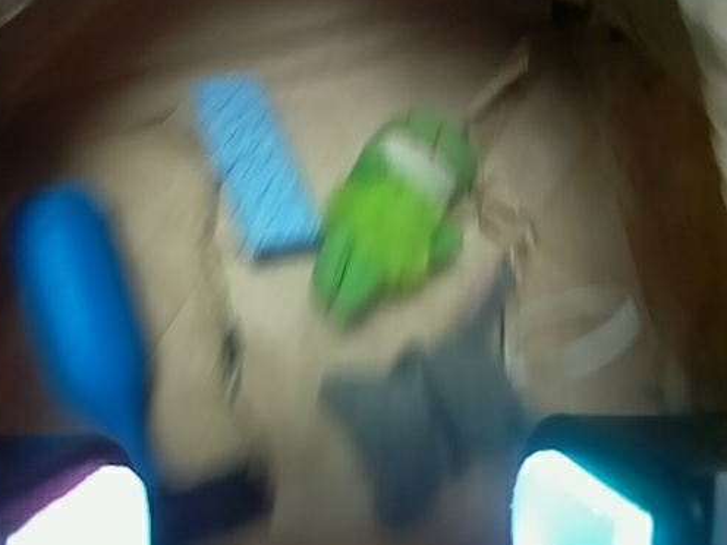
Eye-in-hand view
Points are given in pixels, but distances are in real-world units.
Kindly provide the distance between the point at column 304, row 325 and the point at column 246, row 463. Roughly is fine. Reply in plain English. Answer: Just about 5 centimetres.
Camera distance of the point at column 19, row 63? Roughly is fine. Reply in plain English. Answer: About 16 centimetres.
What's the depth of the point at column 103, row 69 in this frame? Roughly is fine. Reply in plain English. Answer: I'd estimate 17 centimetres.
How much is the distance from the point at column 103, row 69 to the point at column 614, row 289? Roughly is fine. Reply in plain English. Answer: It's about 20 centimetres.
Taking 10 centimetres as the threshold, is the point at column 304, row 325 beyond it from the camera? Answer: Yes.
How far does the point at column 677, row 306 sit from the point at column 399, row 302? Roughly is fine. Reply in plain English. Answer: 10 centimetres
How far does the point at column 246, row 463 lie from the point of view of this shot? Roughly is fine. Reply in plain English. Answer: That's 17 centimetres.
